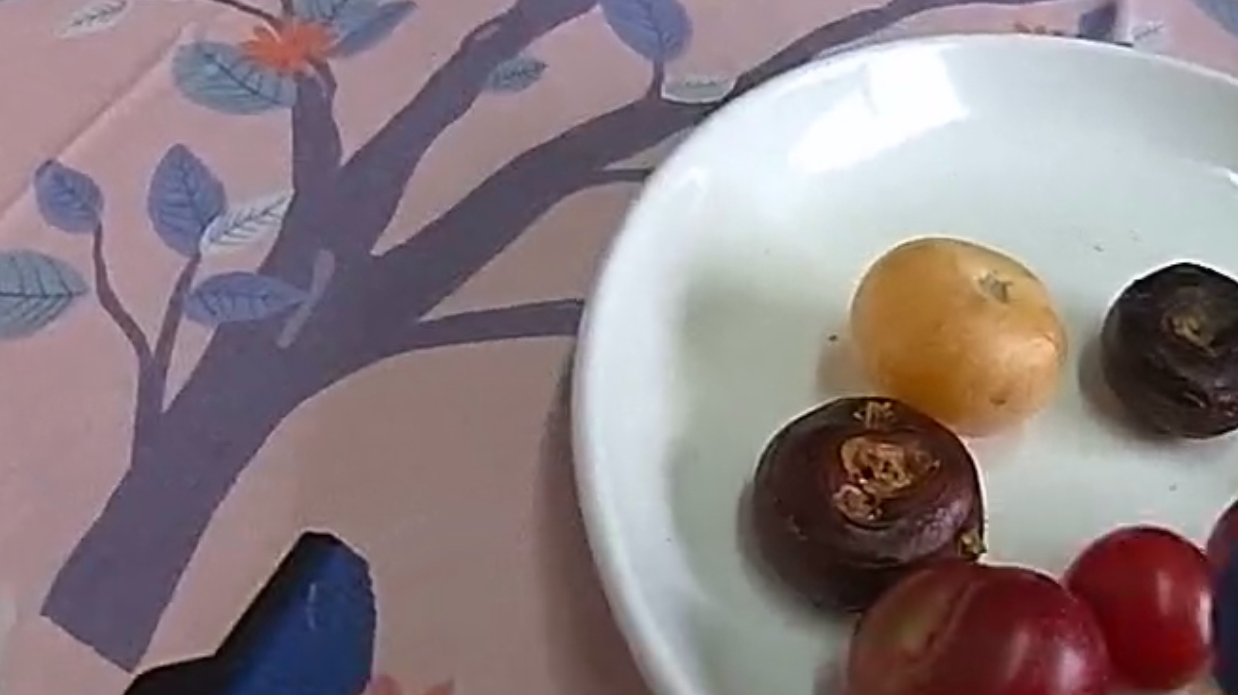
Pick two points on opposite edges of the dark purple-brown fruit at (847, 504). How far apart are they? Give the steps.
Physical size ≈ 4.1 cm
Edges: (756, 545), (967, 451)
Apparent size = √((967 − 756)² + (545 − 451)²) = 231 px
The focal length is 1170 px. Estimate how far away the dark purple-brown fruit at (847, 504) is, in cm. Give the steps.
Distance = focal length × physical size ÷ apparent size = 1170 × 4.1 ÷ 231 = 20.8 cm
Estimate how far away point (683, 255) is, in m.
0.23
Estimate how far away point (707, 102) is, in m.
0.31
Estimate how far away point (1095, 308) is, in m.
0.27
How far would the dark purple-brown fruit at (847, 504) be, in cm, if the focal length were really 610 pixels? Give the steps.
Distance = focal length × physical size ÷ apparent size = 610 × 4.1 ÷ 231 = 10.8 cm
